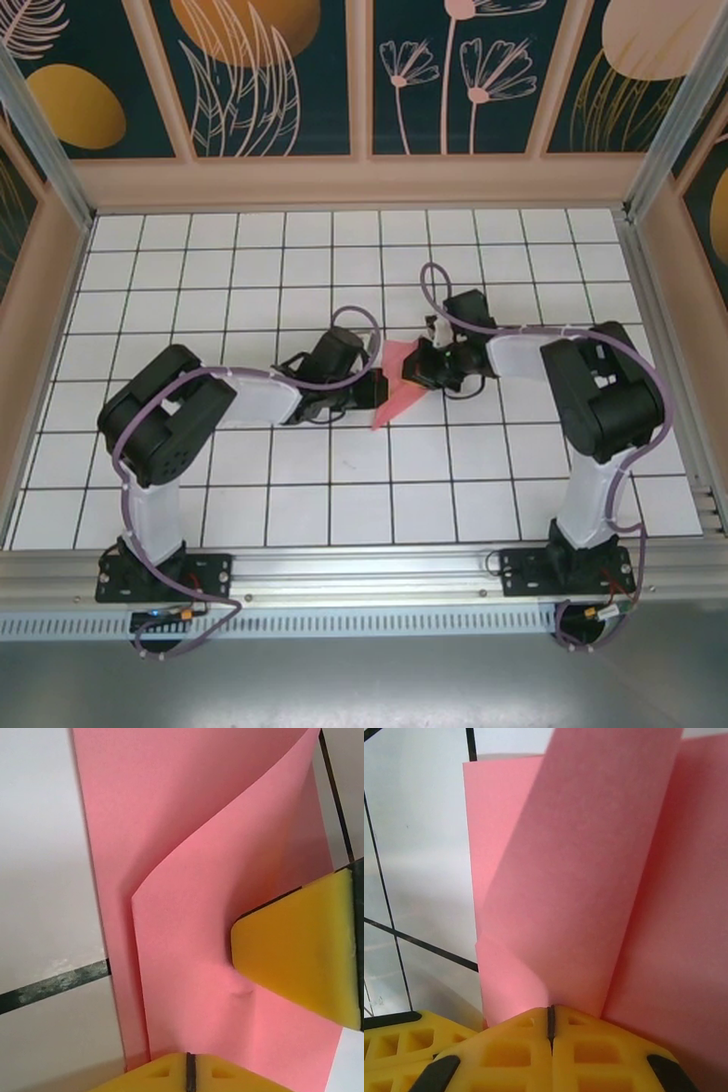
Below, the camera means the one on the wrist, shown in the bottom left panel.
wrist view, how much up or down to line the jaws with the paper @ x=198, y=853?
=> Up: 4.7 cm.
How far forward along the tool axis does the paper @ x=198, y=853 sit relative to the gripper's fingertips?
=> 3.8 cm.
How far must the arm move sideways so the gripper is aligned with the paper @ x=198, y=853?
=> Right: 0.2 cm.
